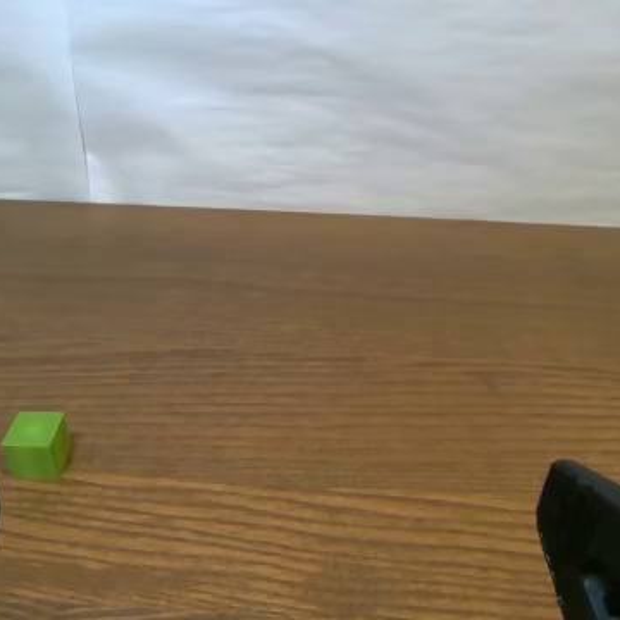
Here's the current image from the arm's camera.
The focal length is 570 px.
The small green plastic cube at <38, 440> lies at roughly 0.300 m from the camera.
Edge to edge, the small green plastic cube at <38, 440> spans 0.036 m.
